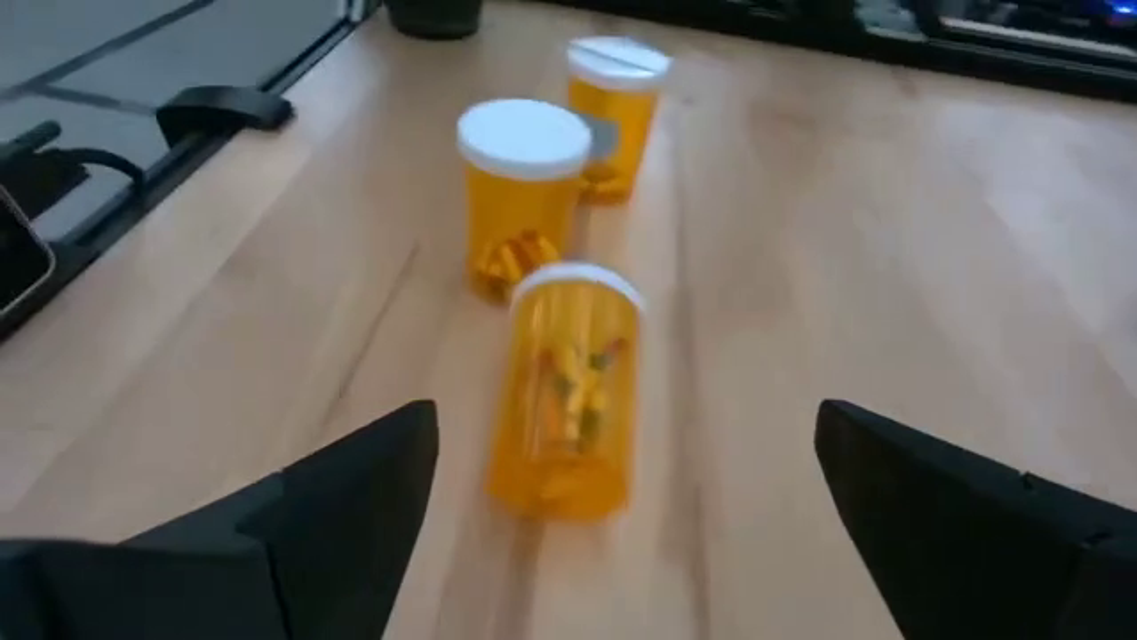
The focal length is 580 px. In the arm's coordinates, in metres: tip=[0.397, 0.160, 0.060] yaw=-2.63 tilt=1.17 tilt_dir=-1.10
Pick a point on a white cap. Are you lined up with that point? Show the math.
White cap: pixel (523, 136)
Going straight down, the gripper lands at: (584, 573)
Error right in the picture ≈ -0.027 m
Error up in the picture ≈ 0.115 m
Picture right, in the arm's axes = (cos(yaw), sin(yaw)) = (cos(-2.63), sin(-2.63)) = (-0.872, -0.490)
Picture up, in the arm's axes = (-sin(yaw), cos(yaw)) = (0.490, -0.872)
Move = error right × picture right + error up × picture up = -0.027 × (-0.872, -0.490) + 0.115 × (0.490, -0.872) = (0.080, -0.087) m
New position = tip + move = (0.397, 0.160) + (0.080, -0.087) = (0.477, 0.073) m
Distance to move = √(0.080² + (-0.087)²) = 0.118 m
Lined up (within 0.02 m)? 0.118 ≥ 0.02, so no
